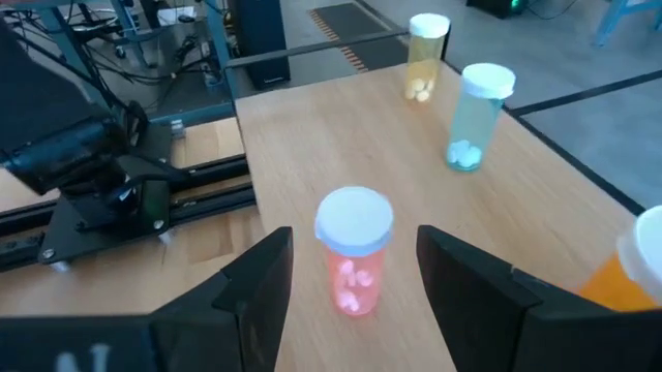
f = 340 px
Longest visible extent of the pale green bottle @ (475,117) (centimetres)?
6.6
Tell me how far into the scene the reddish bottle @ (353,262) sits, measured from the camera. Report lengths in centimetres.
12.4
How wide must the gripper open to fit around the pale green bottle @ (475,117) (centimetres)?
2.4
